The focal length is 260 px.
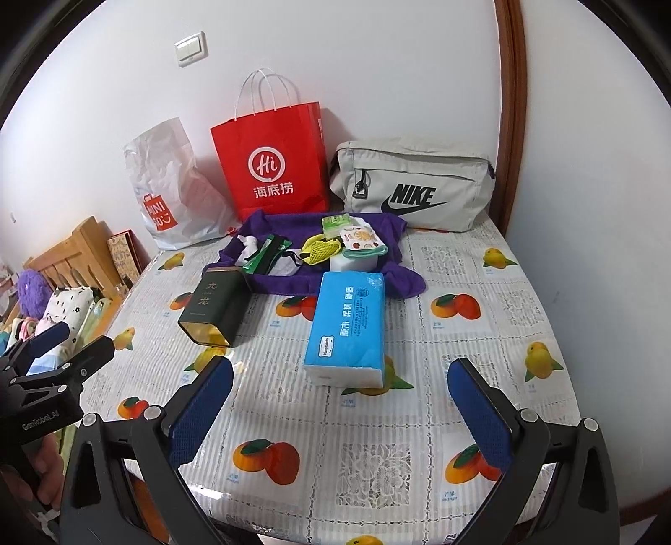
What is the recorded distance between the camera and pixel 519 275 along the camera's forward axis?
0.412m

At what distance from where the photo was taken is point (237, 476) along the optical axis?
0.224m

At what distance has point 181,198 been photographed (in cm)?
46.9

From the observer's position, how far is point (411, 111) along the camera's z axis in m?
0.514

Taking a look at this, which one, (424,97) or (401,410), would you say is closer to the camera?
(401,410)

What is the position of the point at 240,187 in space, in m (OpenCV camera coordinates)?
(-0.236, -0.231, 0.547)

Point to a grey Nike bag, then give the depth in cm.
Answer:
(413,185), 48.3 cm

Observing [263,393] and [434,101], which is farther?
[434,101]

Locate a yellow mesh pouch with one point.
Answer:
(321, 250)

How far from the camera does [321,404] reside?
29.1cm

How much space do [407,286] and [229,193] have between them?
0.541 metres

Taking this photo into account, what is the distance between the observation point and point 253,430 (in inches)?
10.58

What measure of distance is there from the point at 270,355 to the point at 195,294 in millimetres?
157

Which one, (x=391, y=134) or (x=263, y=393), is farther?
(x=391, y=134)

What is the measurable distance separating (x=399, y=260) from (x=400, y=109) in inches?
15.36

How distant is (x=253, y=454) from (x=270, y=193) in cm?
52.0

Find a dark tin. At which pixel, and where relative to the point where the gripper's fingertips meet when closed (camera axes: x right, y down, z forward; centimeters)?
(214, 308), offset (-18.3, -0.3, 21.0)

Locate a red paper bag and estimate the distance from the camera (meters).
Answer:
(273, 164), 0.505 meters

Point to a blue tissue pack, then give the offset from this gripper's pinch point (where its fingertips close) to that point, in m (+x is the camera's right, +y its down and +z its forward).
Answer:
[348, 323], offset (0.008, 0.009, 0.176)

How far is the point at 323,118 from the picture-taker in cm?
53.7

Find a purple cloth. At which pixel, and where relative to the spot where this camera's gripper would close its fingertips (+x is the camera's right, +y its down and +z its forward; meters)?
(394, 275), offset (0.082, -0.052, 0.264)

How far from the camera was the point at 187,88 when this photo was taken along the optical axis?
1.452 ft

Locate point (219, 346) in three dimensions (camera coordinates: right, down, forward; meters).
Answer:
(-0.190, 0.096, 0.365)
